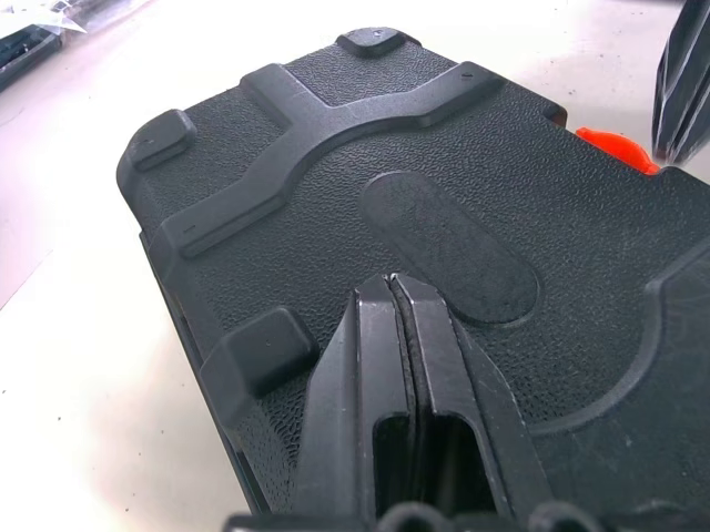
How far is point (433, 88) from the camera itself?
6.59 inches

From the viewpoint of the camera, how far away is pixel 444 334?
0.070 m

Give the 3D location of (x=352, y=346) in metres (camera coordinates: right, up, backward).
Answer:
(0.000, -0.012, -0.069)

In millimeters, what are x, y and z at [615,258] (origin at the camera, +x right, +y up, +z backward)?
(68, 3, -113)

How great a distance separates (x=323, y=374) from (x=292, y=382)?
47 mm

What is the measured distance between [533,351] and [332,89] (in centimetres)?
13.6

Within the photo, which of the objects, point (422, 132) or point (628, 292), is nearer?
point (628, 292)

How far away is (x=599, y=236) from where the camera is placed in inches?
4.64

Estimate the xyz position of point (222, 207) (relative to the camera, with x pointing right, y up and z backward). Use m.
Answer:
(-0.044, 0.021, -0.147)

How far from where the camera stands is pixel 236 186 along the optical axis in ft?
0.493

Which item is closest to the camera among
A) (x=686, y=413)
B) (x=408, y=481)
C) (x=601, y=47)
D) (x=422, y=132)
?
(x=408, y=481)

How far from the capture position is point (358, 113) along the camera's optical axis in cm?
16.7

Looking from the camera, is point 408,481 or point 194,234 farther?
point 194,234

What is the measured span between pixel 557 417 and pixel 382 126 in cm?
11.5

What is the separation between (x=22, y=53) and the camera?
0.357 meters

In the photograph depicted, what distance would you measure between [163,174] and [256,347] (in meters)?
0.098

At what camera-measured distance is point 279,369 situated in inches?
4.21

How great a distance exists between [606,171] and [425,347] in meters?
0.101

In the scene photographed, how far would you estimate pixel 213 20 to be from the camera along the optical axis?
0.350 meters

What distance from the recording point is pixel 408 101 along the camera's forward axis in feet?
0.540

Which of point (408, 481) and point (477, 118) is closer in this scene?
point (408, 481)

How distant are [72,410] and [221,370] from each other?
87 mm

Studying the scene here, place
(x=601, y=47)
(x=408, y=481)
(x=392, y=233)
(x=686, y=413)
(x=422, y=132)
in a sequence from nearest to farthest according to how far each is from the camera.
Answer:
(x=408, y=481) → (x=686, y=413) → (x=392, y=233) → (x=422, y=132) → (x=601, y=47)
